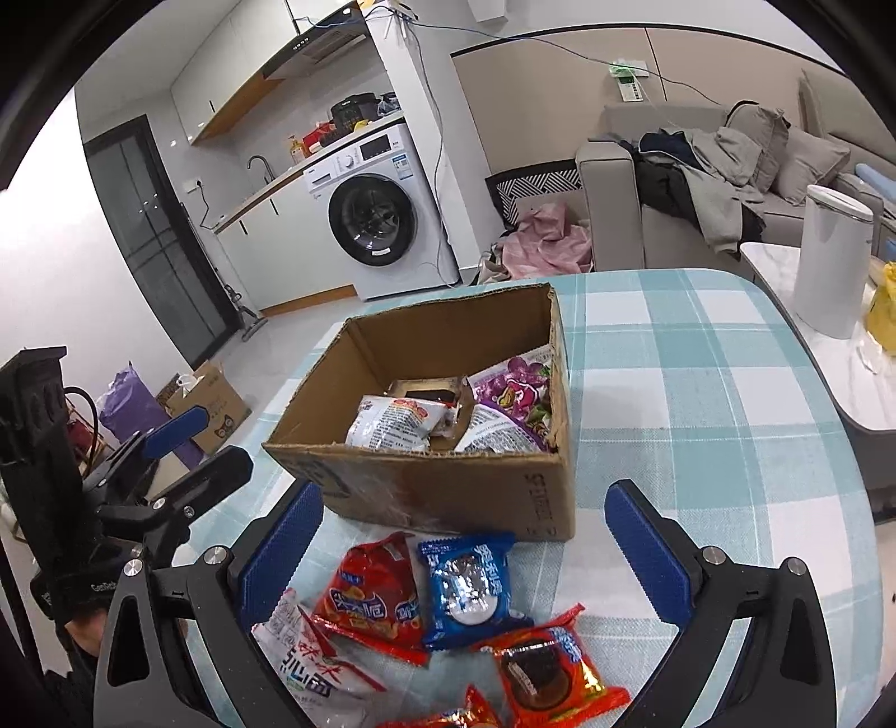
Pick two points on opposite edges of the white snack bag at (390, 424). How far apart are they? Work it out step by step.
Real size ≈ 6.4 cm
Opposite edges: (353, 422), (434, 427)
Apparent size = √((434 - 353)² + (427 - 422)²) = 81 px
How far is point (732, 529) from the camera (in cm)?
16.0
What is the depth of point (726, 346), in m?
0.27
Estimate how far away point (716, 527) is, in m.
0.17
